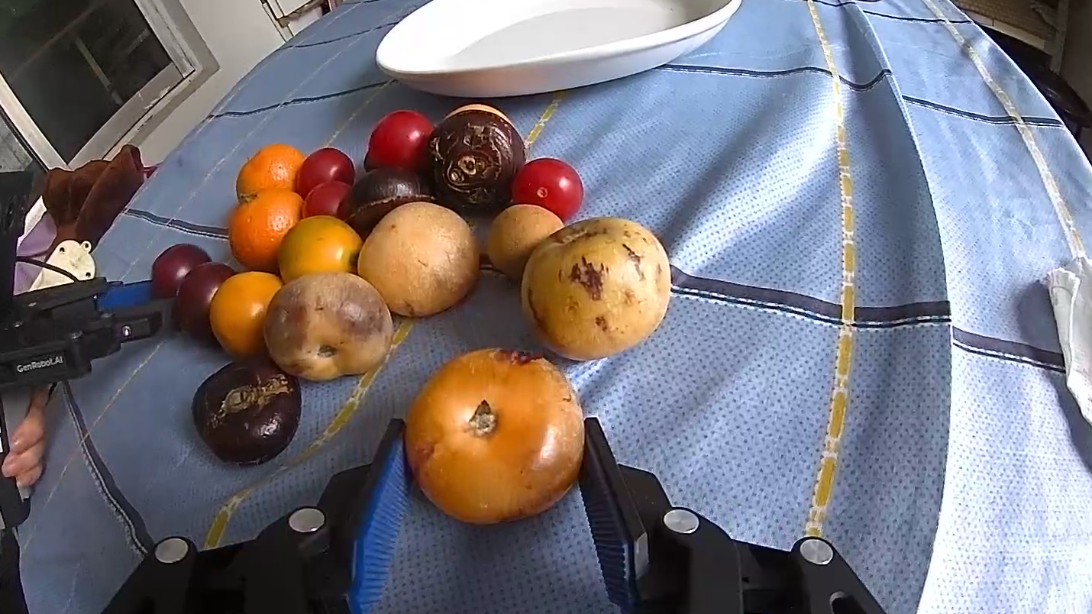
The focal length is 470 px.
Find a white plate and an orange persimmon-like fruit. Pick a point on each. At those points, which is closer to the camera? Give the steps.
White plate: pixel (589, 18), depth ≈ 29.1 cm
Orange persimmon-like fruit: pixel (495, 421), depth ≈ 10.1 cm
Depths: 10.1 < 29.1
Closer to the camera: orange persimmon-like fruit
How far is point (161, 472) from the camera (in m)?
0.15
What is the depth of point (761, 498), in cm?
9.8
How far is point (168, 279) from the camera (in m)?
0.20
